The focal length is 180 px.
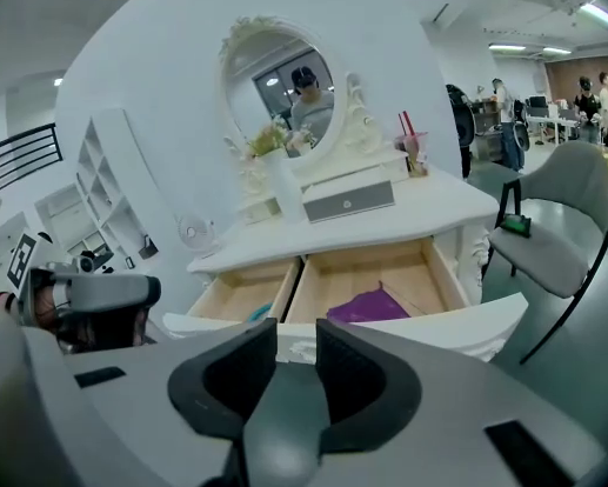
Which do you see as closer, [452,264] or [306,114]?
[452,264]

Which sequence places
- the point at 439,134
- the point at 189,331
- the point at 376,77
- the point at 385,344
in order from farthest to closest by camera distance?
the point at 439,134
the point at 376,77
the point at 189,331
the point at 385,344

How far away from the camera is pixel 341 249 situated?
493 millimetres

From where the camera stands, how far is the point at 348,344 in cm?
7.8

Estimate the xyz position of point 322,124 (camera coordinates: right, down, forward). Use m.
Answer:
(0.083, -0.483, 0.633)

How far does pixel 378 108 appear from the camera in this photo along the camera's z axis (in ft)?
1.766

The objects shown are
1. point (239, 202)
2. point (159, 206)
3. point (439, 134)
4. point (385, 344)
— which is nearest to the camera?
point (385, 344)

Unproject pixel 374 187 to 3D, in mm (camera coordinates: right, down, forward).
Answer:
(179, -139, 421)

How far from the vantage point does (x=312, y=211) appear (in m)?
0.504

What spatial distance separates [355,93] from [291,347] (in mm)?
795

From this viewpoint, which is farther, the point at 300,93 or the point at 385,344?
the point at 300,93

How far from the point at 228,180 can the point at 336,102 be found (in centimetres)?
63.3

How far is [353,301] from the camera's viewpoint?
394 millimetres

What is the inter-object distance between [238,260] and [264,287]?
0.443ft

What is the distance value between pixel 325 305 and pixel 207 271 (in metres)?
0.423

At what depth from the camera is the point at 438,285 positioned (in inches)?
13.37

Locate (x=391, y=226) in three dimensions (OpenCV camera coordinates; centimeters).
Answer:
(18.9, -3.5, 36.5)

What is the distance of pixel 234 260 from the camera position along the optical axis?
0.522 meters

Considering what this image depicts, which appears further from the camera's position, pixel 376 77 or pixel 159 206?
pixel 159 206

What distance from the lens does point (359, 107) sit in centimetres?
54.4

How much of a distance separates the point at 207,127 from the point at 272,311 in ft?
2.966

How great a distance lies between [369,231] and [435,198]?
0.205m

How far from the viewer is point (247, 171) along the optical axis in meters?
0.777
